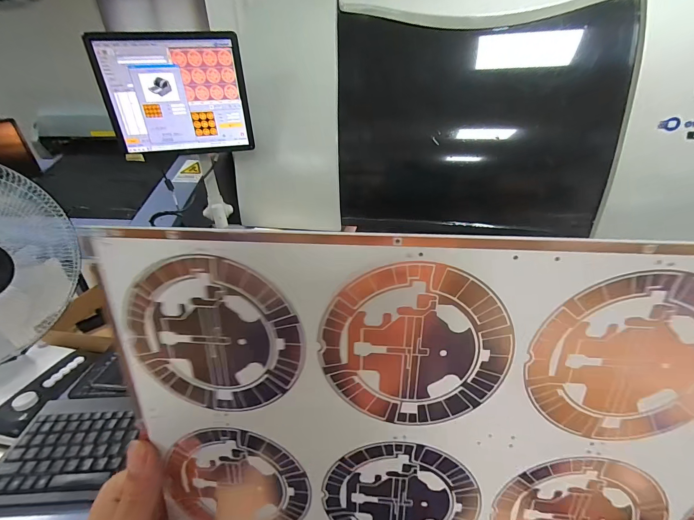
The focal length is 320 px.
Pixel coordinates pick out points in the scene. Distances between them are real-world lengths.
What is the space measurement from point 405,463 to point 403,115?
100.7 cm

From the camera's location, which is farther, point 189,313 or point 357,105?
point 357,105

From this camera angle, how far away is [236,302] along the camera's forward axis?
6.08 inches

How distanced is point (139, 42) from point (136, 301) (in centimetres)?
97.6

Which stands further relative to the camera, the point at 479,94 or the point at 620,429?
the point at 479,94

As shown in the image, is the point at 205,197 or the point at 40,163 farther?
the point at 40,163

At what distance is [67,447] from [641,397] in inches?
25.71

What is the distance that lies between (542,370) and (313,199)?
3.689 ft

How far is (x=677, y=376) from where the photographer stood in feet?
0.489

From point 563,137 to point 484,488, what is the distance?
105.2cm

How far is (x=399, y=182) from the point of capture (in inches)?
42.78

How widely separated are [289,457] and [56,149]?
8.485ft

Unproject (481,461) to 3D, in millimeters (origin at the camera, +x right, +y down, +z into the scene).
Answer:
(74, 111, 177)

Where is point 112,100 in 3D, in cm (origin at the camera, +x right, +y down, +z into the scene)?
(-63.5, -43.1, 86.9)

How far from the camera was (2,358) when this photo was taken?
816mm

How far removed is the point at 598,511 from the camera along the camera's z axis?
180mm

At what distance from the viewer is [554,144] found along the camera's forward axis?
37.35 inches

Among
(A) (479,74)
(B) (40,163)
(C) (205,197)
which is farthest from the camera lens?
(B) (40,163)

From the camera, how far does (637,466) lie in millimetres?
167

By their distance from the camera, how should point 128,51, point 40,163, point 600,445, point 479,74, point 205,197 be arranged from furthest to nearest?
point 40,163, point 205,197, point 479,74, point 128,51, point 600,445

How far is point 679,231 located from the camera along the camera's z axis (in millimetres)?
913

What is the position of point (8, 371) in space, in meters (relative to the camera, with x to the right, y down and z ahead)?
(-0.888, 0.292, 0.843)

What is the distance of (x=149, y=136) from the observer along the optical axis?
0.933 metres
